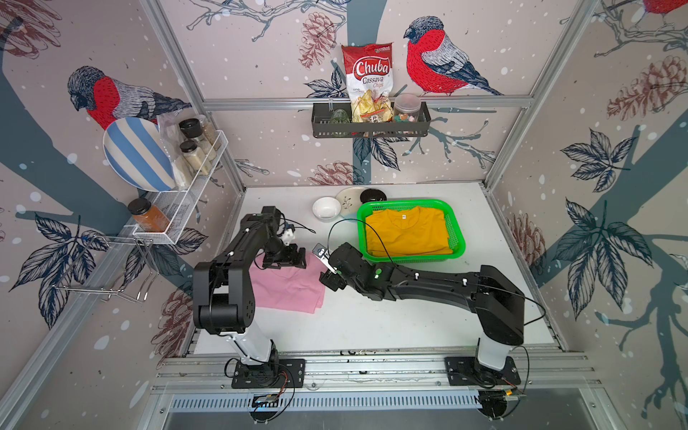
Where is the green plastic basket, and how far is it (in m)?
(457, 243), 0.947 m
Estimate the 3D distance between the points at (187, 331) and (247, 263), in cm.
52.6
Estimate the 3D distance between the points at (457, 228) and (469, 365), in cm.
43.8
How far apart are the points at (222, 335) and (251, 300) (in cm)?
8.7
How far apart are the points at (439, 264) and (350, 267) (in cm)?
49.2
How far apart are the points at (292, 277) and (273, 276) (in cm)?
7.0
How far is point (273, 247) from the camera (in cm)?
75.2
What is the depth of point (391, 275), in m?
0.581
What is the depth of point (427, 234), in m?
1.007
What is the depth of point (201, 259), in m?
0.976
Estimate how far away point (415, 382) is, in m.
0.736
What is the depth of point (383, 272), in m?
0.602
